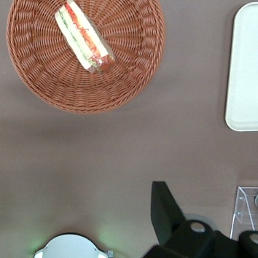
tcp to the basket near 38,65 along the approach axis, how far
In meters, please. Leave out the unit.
0.429
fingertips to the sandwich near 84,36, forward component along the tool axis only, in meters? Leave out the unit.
0.335
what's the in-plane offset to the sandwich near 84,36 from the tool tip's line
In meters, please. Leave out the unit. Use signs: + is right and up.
[0.001, 0.096]
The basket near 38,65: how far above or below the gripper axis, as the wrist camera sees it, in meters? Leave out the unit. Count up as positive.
0.043
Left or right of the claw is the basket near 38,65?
left
